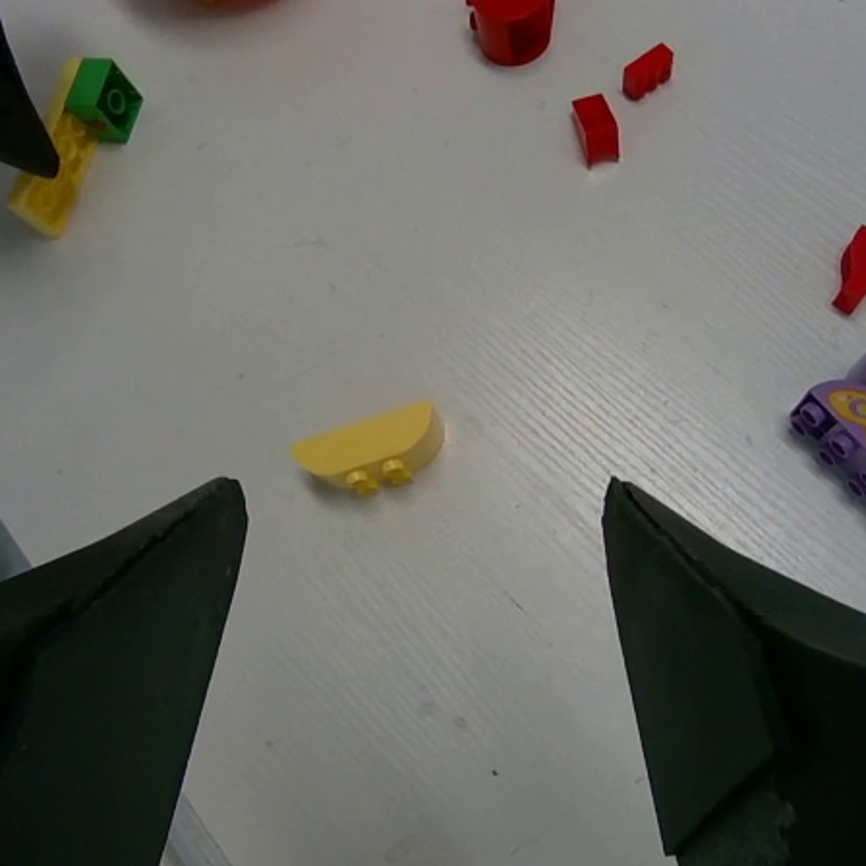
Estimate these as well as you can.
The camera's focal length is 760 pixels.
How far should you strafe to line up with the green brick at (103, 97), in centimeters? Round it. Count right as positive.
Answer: -19
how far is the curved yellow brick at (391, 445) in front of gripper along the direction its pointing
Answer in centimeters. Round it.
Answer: 11
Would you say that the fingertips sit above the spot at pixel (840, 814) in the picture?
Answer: yes
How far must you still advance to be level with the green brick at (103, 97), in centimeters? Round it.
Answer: 31
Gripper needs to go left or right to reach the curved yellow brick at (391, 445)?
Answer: left
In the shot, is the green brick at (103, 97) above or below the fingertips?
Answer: above
